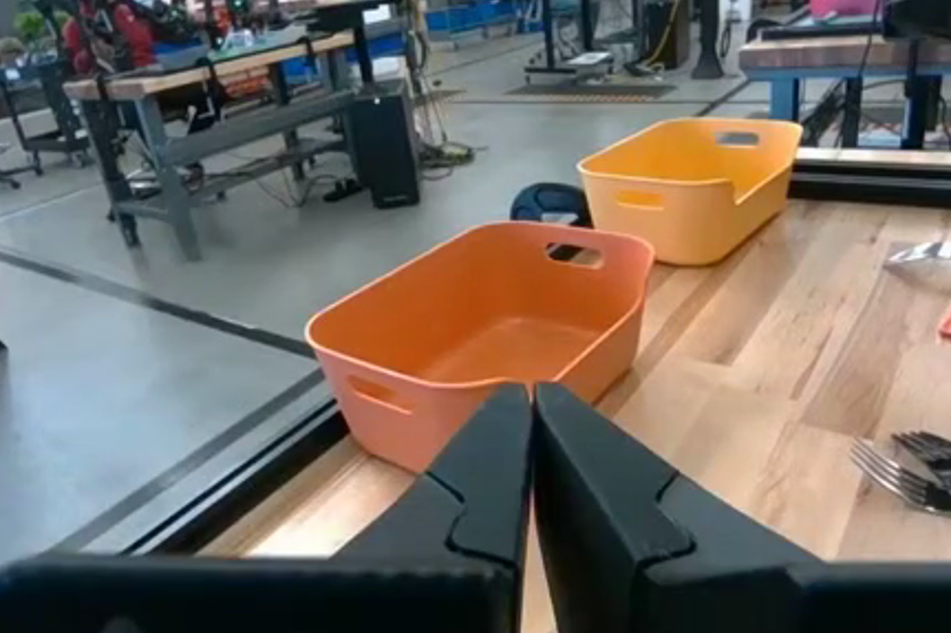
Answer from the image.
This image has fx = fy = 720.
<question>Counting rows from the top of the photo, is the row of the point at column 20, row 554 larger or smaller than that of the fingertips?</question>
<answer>larger</answer>
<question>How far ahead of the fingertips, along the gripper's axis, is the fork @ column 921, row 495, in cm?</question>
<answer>18.8 centimeters</answer>
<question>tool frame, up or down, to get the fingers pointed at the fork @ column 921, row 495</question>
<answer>down</answer>
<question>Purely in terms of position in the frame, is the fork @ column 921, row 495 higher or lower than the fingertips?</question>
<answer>lower</answer>
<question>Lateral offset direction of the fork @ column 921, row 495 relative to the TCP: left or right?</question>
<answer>right</answer>
